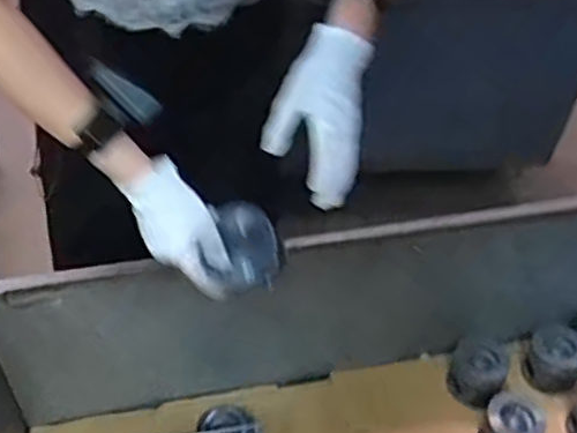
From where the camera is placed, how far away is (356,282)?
4.028 ft

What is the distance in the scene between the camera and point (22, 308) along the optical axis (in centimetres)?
89.8

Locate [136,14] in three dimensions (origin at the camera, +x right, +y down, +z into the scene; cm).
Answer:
(-16.5, -21.7, 80.2)

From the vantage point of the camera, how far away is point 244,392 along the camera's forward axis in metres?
1.096

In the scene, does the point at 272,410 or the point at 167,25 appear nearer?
the point at 167,25

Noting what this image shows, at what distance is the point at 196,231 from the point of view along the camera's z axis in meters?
0.775

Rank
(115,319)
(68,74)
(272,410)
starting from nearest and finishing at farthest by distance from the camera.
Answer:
(68,74)
(115,319)
(272,410)

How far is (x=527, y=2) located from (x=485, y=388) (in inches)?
31.55

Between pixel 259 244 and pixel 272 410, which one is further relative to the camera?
pixel 272 410

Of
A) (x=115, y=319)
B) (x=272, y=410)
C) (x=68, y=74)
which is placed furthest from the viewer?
(x=272, y=410)

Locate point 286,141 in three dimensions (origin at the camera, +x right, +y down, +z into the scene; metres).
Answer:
(-0.002, -0.082, 0.813)

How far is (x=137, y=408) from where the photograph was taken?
107.4cm

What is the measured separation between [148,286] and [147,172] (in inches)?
11.78

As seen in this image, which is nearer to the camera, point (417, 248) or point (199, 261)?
point (199, 261)

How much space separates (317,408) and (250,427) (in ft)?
0.573

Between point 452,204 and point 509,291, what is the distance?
2.627 feet

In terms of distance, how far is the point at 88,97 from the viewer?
2.351 feet

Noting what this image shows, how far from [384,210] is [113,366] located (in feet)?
3.647

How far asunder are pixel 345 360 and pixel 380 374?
0.202ft

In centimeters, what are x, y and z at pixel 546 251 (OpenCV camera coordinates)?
(40.8, 5.6, 113.5)

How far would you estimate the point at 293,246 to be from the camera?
3.142 ft

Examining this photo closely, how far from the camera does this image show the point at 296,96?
31.87 inches

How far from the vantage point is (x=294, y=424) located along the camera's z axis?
1133 mm
